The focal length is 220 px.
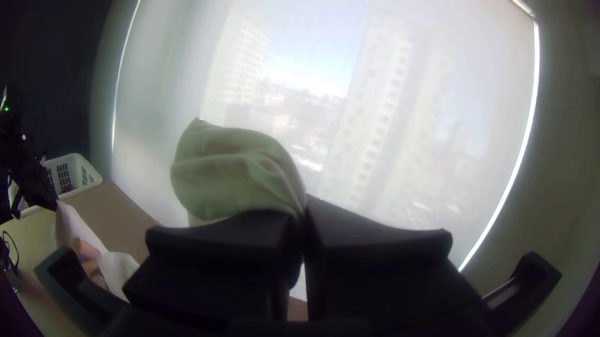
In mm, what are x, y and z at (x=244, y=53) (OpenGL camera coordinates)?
(-186, 300, -657)

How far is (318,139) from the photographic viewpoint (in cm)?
63.8

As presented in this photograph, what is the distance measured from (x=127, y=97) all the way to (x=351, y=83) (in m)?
1.118

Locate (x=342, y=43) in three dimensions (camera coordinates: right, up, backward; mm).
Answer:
(122, 292, -574)

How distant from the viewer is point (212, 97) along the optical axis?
713 millimetres

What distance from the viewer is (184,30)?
0.710 m

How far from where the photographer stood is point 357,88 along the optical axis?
0.585 metres

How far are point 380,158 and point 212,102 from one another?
0.591 metres

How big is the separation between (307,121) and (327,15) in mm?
337

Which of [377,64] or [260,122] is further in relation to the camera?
[260,122]

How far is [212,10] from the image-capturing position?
666 millimetres

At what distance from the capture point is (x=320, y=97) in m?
0.617

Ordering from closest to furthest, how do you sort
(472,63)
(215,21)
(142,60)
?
1. (472,63)
2. (215,21)
3. (142,60)

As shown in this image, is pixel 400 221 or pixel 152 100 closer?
pixel 400 221

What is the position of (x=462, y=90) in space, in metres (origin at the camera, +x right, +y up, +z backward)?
(0.486, 0.159, -0.494)

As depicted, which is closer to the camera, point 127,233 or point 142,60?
point 127,233

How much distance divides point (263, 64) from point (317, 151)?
323 mm

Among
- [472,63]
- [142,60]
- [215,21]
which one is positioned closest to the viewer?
[472,63]

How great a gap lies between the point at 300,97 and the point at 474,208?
2.279 feet

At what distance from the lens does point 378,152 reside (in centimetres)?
59.6

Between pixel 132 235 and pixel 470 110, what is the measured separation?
3.751 feet

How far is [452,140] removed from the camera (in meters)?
0.528

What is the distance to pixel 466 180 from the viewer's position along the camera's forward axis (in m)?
0.527
